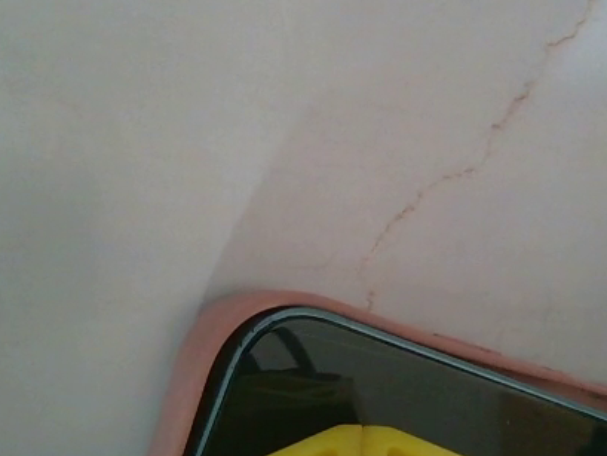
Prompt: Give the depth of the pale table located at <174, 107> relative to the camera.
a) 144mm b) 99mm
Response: b

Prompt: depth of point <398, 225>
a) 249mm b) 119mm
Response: b

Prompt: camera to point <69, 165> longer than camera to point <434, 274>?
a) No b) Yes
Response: a

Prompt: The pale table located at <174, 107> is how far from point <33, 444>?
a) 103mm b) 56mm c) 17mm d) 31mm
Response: b

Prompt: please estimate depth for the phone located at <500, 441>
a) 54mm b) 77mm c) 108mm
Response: c

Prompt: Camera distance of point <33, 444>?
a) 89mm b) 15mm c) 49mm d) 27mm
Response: a

